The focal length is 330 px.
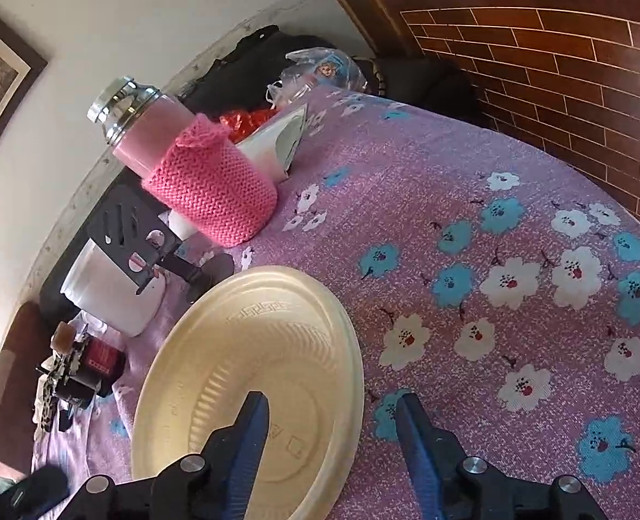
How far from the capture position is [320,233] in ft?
0.758

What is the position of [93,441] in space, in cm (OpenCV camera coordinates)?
(-26.9, 19.6, 27.8)

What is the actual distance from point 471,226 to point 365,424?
109mm

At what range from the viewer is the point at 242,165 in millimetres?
271

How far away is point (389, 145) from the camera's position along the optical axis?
0.243m

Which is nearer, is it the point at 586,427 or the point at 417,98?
the point at 586,427

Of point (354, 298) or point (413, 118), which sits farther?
point (413, 118)

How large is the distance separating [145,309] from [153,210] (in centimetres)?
13.1

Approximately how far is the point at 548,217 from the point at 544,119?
2.617ft

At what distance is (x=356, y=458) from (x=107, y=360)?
0.313 meters

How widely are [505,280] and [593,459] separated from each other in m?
0.085

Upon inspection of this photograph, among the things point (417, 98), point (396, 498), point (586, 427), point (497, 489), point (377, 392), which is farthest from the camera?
point (417, 98)

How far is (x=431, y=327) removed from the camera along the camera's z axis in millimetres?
144

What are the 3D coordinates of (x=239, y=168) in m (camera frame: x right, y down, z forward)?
(-0.067, -0.078, 0.267)

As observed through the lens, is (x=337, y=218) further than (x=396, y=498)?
Yes

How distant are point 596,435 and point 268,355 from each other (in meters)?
0.166

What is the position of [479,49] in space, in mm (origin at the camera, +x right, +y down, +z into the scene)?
(409, -583, 686)

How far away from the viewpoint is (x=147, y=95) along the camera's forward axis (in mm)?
214

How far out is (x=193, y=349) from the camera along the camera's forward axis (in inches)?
7.30

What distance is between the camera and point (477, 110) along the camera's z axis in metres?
0.925

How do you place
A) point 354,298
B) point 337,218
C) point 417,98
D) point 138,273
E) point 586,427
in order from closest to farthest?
point 586,427 < point 354,298 < point 337,218 < point 138,273 < point 417,98

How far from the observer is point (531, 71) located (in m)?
0.580

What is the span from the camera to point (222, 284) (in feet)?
0.593
